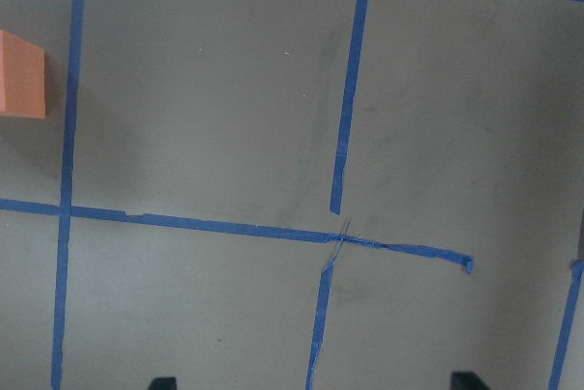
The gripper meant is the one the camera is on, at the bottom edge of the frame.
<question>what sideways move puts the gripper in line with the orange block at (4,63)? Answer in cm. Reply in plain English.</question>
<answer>The side-to-side move that centers the gripper on the orange block at (4,63) is 21.8 cm left.</answer>
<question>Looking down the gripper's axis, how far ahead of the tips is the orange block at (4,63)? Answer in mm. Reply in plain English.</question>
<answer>The approach depth from the fingertips to the orange block at (4,63) is about 188 mm.</answer>
